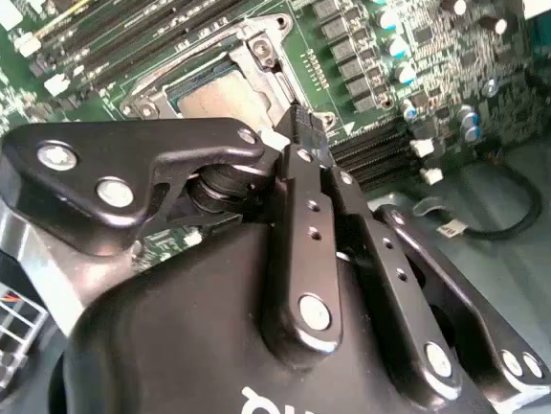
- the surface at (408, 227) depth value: 13 cm
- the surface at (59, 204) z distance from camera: 7 cm
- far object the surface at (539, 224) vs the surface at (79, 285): The surface at (539, 224)
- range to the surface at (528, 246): 18 cm
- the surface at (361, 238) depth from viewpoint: 10 cm
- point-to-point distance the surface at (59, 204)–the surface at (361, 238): 7 cm
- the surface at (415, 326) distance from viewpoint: 8 cm
